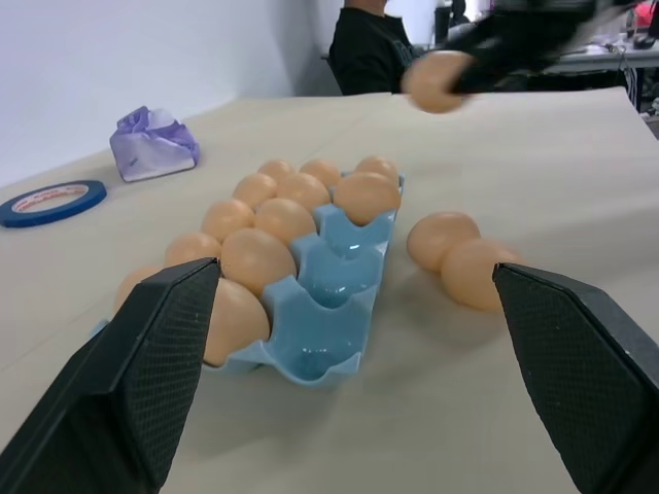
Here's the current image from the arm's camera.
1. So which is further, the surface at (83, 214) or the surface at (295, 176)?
the surface at (83, 214)
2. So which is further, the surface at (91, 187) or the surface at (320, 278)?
the surface at (91, 187)
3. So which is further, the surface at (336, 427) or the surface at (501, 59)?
the surface at (501, 59)
